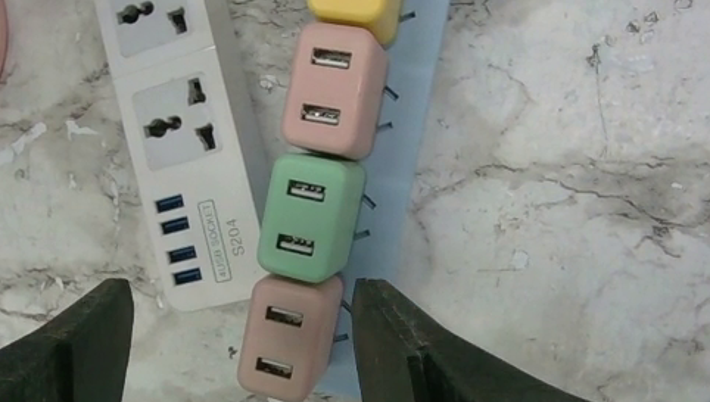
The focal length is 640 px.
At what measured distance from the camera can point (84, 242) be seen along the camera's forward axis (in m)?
0.297

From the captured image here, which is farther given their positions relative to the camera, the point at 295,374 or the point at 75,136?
the point at 75,136

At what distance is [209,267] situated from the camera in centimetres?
25.6

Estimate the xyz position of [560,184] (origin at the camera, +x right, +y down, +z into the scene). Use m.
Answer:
(0.080, -0.006, 0.265)

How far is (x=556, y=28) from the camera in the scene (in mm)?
264

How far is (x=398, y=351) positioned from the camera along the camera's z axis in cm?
10.1

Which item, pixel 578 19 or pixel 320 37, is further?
pixel 578 19

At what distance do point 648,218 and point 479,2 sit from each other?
0.354ft

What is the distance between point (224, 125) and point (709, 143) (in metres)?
0.185

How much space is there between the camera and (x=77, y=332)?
0.100 m

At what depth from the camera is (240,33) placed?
0.929 feet

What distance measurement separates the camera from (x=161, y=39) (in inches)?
10.10

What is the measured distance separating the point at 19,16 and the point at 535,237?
262 mm

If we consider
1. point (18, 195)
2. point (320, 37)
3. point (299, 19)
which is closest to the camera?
point (320, 37)

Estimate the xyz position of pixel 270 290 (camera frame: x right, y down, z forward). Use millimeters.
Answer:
(-28, 30, 210)

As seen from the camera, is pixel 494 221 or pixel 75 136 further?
pixel 75 136

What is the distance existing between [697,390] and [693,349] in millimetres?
16

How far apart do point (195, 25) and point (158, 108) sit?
3.7 centimetres

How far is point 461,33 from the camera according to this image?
269mm

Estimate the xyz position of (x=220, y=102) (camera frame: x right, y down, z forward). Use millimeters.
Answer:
(-55, -40, 253)

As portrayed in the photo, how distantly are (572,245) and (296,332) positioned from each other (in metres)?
0.122

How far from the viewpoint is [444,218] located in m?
0.272

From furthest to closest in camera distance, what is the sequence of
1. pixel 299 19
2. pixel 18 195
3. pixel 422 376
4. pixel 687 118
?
1. pixel 18 195
2. pixel 299 19
3. pixel 687 118
4. pixel 422 376
